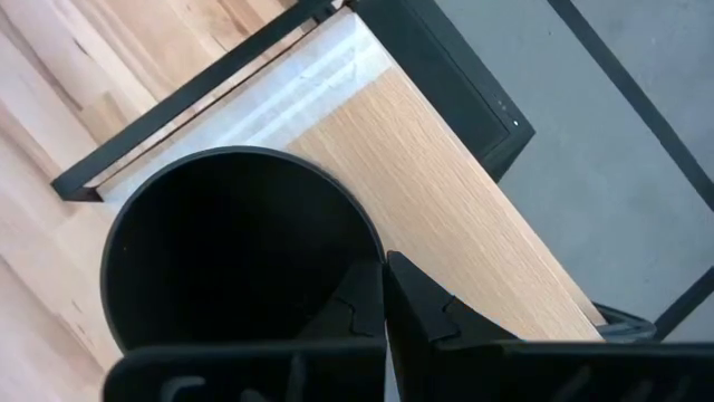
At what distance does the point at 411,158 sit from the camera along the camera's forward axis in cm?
23.7

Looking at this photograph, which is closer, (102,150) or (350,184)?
(102,150)

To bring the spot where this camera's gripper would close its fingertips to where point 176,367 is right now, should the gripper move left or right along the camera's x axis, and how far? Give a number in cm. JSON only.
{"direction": "left", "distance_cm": 2.8}

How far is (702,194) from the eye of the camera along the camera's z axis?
1.313 metres

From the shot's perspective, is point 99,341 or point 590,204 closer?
point 99,341

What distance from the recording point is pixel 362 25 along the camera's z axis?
23.6 centimetres

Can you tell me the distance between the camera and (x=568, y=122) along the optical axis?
1274 mm

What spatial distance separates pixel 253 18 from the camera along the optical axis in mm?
386

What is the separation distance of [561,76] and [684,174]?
582 millimetres

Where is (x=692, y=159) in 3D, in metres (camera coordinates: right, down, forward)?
(1.237, -0.164, 1.316)

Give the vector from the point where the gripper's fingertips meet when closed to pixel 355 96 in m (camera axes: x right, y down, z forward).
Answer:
(-0.010, -0.088, 0.125)

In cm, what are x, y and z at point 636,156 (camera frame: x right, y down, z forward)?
(101.5, -16.9, 129.3)

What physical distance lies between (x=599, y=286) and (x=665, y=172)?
0.486 meters

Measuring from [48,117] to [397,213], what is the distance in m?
0.365

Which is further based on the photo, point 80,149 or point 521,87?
point 521,87

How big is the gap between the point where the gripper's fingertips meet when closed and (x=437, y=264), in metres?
0.138

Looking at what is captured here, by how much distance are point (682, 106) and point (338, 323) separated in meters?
1.789

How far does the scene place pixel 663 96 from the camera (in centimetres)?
131.9

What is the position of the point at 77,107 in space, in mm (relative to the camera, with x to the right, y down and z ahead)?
(-278, -96, 360)

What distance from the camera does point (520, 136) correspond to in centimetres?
76.6

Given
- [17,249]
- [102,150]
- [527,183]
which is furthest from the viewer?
[527,183]

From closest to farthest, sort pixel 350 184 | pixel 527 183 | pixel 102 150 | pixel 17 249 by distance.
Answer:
pixel 102 150 → pixel 350 184 → pixel 17 249 → pixel 527 183

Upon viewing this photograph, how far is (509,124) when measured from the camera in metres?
0.764

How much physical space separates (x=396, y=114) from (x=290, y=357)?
8.53 inches

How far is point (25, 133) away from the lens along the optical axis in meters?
0.353

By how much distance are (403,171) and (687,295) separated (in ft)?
5.304

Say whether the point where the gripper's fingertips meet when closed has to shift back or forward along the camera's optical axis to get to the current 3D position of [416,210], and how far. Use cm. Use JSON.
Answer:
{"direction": "forward", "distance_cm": 12.8}
